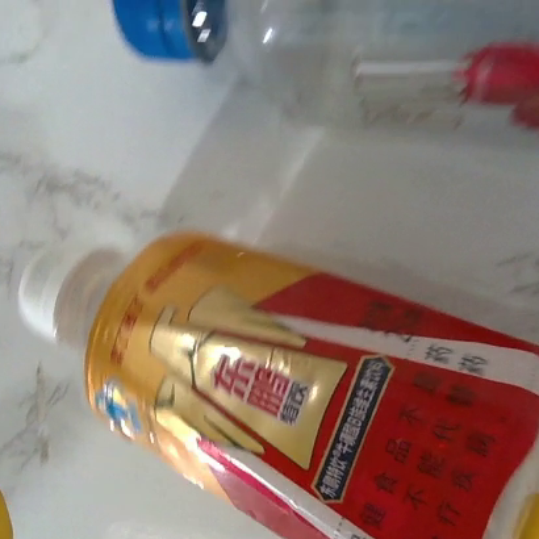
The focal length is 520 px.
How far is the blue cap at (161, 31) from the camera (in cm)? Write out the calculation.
Physical size ≈ 2.9 cm
Opposite edges: (121, 31), (226, 31)
Size in pixels = 226 - 121 = 105 px
Depth = focal length · physical size / size in pixels = 520 · 2.9 / 105 = 14.4 cm
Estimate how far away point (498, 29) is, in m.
0.145
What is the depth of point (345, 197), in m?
0.156
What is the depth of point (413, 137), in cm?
15.1
